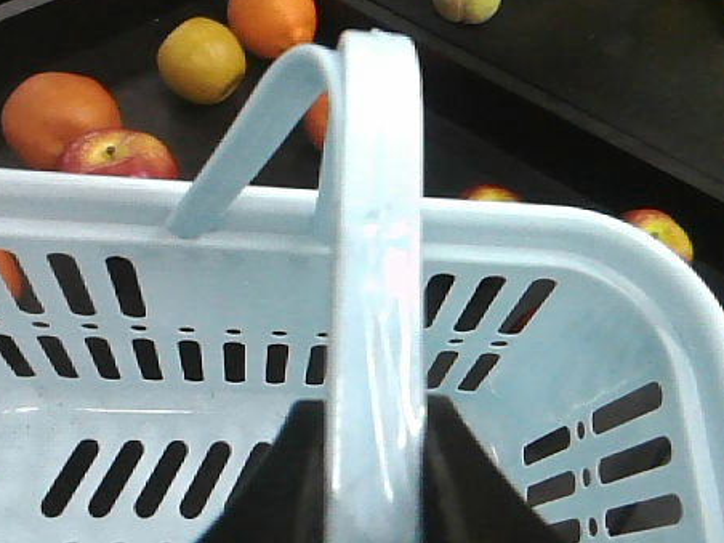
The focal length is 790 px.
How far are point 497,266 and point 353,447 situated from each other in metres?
0.158

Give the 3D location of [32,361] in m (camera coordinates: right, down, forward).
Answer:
(-0.132, 0.036, 0.323)

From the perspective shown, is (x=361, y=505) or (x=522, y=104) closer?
(x=361, y=505)

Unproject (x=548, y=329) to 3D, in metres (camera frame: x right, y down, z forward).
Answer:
(0.067, 0.021, 0.286)

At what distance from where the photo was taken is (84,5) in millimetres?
810

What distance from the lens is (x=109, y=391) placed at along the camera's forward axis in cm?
34.2

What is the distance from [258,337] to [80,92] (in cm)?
45.4

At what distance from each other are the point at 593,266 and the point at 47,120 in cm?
53.9

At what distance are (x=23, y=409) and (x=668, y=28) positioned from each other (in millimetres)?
920

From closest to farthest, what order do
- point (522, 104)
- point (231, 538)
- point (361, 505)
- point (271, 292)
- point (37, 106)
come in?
point (231, 538) < point (361, 505) < point (271, 292) < point (37, 106) < point (522, 104)

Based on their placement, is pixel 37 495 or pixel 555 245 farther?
pixel 37 495

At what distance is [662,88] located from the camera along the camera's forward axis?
90.3 centimetres

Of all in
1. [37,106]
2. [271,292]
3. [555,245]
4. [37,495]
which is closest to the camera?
[555,245]

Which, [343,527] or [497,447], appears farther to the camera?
[497,447]

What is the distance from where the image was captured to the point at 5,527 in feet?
1.060

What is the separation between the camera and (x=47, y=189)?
9.16 inches

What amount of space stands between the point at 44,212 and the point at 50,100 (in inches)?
18.43

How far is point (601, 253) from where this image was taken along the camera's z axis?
0.246 meters

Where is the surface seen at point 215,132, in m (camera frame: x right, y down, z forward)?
(-0.144, -0.137, 0.776)

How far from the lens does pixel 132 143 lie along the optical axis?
2.072ft

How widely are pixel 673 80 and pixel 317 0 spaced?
42.0 centimetres

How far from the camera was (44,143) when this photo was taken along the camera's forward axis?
26.00 inches

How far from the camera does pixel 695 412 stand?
0.230 m
